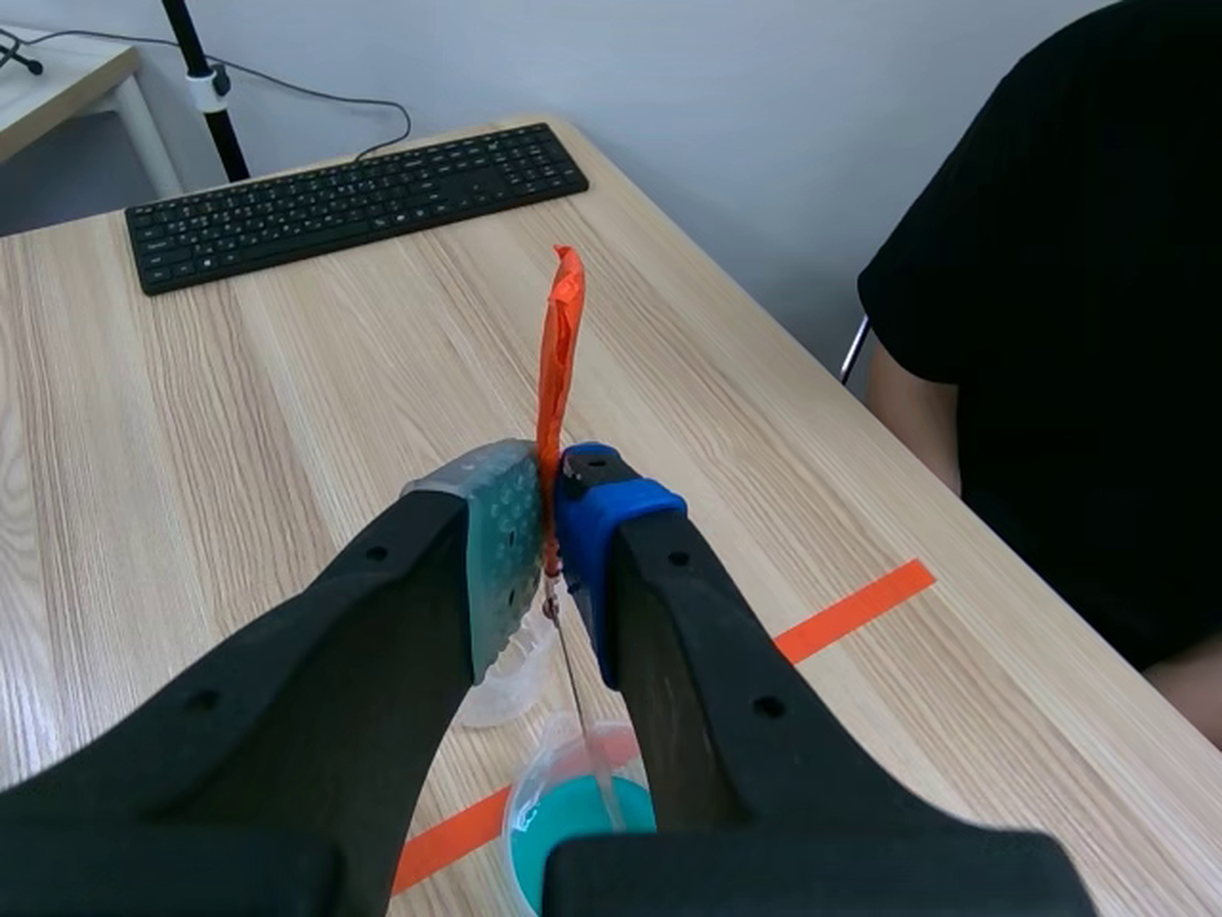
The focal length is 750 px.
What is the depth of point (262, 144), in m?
0.978
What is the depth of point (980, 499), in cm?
64.5
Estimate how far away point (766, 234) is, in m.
0.913
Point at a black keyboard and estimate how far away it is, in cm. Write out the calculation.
Location: (235, 230)
Opposite edges: (133, 253), (567, 154)
Size in the image = √((567 - 133)² + (253 - 154)²) = 445 px
Physical size ≈ 41.8 cm
Distance = focal length · physical size / size in the image = 750 · 41.8 / 445 = 70.4 cm
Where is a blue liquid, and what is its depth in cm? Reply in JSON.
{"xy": [569, 810], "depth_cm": 37.0}
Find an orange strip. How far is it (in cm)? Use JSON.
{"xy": [464, 831], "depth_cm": 38.8}
